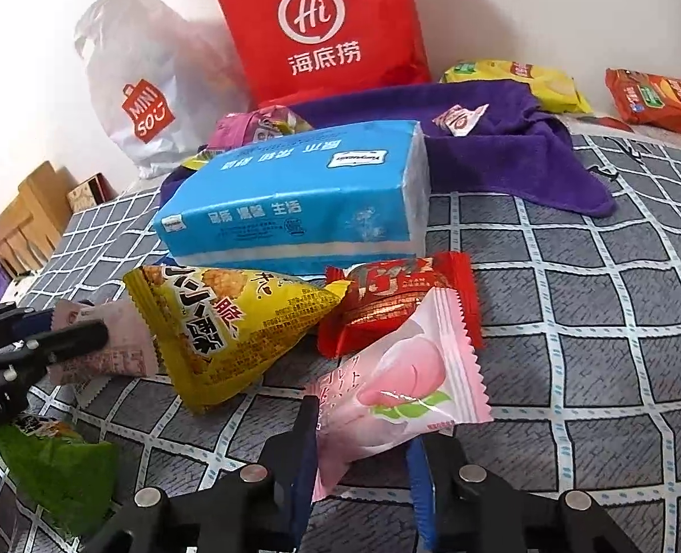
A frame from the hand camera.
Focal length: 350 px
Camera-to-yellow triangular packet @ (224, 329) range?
128 millimeters
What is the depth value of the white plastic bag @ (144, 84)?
393 millimeters
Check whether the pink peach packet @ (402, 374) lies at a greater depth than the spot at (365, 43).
no
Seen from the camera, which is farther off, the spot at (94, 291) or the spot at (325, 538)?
the spot at (94, 291)
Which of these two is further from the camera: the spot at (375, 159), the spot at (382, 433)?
the spot at (375, 159)
